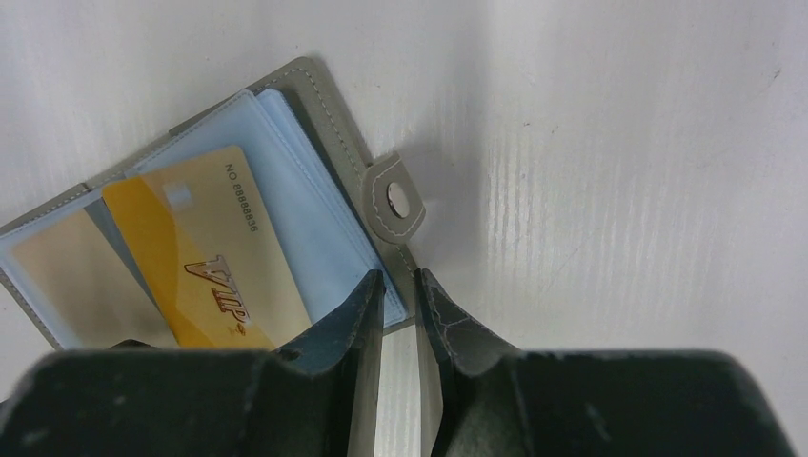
- With the camera's rightward direction counted as positive, is the sideways correction the gripper needs to line up with the grey folding wallet negative or positive?
- negative
- Treating the picture as a map oriented with north at the top, which is further south: the grey folding wallet or the gold VIP card at (189, 211)?
- the grey folding wallet
- Should a person facing the camera turn right to look at the grey folding wallet?
- yes
- If this photo were printed and then turned round through a full circle, which side would the gold VIP card at (189, 211) be on, right or left?
- left
